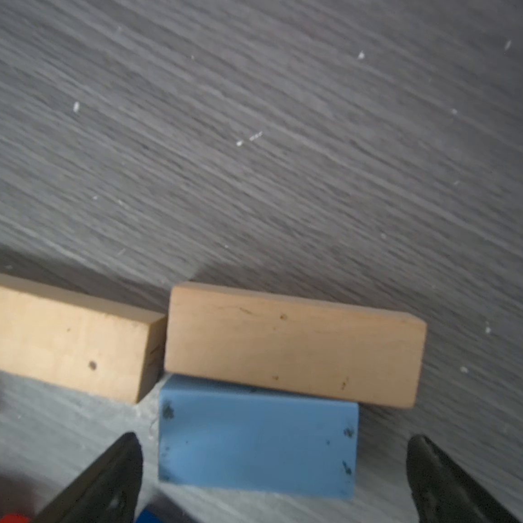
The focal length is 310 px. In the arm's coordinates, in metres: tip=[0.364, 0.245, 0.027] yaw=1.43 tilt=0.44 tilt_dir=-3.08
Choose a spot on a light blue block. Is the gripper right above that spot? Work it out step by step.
Light blue block: pixel (258, 444)
Spot straight below the gripper: (276, 447)
Gap right in the image: about -0.005 m
Gap up in the image: about 0.003 m
Image right, in the arm's axes = (cos(yaw), sin(yaw)) = (cos(1.43), sin(1.43)) = (0.140, 0.990)
Image up, in the arm's axes = (-sin(yaw), cos(yaw)) = (-0.990, 0.140)
Move = gap right * image right + gap up * image up = -0.005 * (0.140, 0.990) + 0.003 * (-0.990, 0.140) = (-0.004, -0.005) m
New position = tip + move = (0.364, 0.245) + (-0.004, -0.005) = (0.360, 0.240) m
Length of the move = sqrt((-0.004)^2 + (-0.005)^2) = 0.006 m
Lined up (within 0.02 m)? 0.006 < 0.02, so yes
